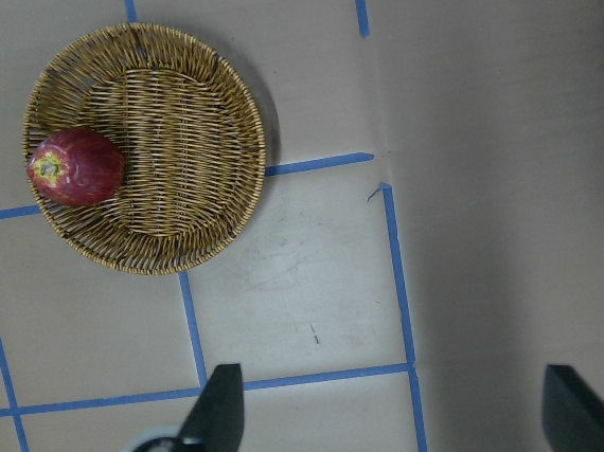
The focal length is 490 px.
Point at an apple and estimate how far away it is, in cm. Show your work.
Location: (76, 166)
Opposite edges: (48, 197), (107, 138)
Size in pixels = √((107 - 48)² + (197 - 138)²) = 83 px
Actual size ≈ 7.7 cm
Depth = focal length × actual size / size in pixels = 490 × 7.7 / 83 = 45.5 cm
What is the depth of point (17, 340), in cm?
55.9
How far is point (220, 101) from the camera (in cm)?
50.3
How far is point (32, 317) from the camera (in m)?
0.55
